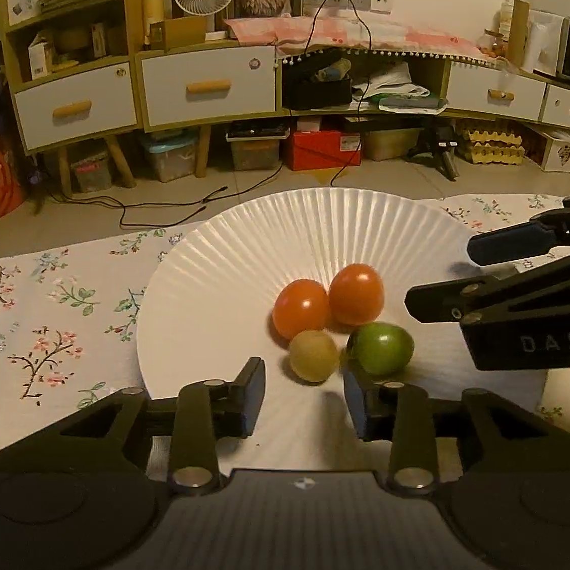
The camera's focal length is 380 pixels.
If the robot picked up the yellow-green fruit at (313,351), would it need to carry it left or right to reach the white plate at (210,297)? left
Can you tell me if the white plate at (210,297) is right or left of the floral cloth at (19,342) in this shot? right
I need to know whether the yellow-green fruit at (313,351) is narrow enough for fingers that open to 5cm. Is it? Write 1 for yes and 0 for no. 1
